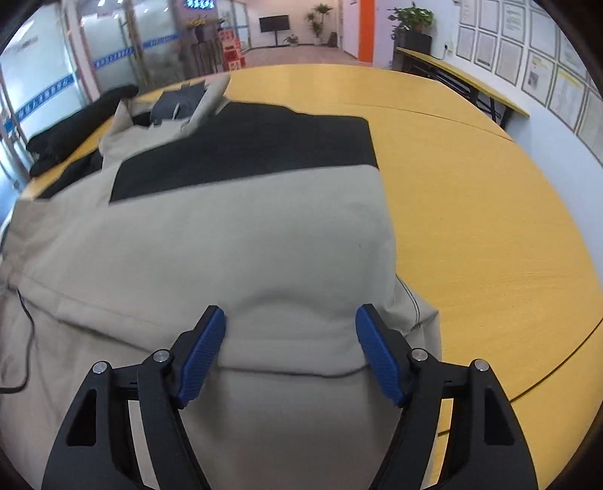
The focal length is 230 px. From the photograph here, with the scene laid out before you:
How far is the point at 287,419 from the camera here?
8.7 centimetres

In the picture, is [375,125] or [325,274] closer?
[325,274]

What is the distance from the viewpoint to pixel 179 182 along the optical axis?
0.172 m

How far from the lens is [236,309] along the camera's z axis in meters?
0.119

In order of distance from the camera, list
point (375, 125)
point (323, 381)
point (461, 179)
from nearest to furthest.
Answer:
point (323, 381), point (461, 179), point (375, 125)

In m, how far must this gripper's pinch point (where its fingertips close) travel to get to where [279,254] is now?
0.034

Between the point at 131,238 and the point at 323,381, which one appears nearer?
the point at 323,381

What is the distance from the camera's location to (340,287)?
120 millimetres

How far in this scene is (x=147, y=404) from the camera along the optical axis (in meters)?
0.047

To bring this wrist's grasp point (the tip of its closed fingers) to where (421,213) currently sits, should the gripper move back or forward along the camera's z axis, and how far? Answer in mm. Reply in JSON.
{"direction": "forward", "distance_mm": 32}

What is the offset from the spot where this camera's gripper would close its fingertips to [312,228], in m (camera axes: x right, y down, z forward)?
(0.011, -0.048, 0.007)

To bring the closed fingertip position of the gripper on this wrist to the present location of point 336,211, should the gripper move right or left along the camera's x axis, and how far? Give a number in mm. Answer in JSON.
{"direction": "right", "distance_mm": 27}

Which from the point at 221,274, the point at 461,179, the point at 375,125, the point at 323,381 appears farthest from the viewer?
the point at 375,125

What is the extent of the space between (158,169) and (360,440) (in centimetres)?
25.0

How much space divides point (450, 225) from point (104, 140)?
0.459m

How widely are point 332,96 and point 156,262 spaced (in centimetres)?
35.1

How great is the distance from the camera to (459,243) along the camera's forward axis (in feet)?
0.472

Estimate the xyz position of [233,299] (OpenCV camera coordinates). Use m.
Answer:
(-0.031, 0.028, 0.121)

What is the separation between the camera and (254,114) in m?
0.236

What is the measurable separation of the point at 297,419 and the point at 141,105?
465mm

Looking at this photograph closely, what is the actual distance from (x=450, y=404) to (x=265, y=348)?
0.112 metres

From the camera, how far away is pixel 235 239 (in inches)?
5.47

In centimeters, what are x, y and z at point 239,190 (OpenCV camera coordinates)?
(-3.6, -4.0, 15.7)

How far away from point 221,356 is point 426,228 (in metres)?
0.161

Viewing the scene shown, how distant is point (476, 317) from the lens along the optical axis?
0.363 feet

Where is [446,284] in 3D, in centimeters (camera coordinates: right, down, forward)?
(10.2, 2.4, 12.6)
